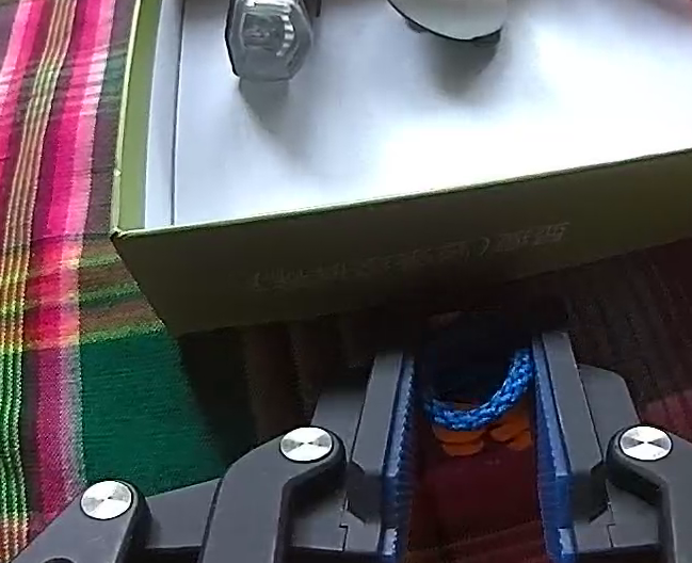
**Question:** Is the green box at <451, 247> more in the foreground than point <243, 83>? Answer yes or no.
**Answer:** Yes

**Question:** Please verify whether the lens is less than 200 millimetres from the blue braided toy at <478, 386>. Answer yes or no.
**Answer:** Yes

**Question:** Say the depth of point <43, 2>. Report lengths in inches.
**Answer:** About 7.7 inches

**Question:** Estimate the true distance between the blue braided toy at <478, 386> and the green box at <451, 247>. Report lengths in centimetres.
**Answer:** About 2.6 centimetres

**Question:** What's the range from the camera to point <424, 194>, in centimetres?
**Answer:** About 10.4 centimetres

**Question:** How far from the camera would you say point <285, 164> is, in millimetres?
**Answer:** About 153 millimetres

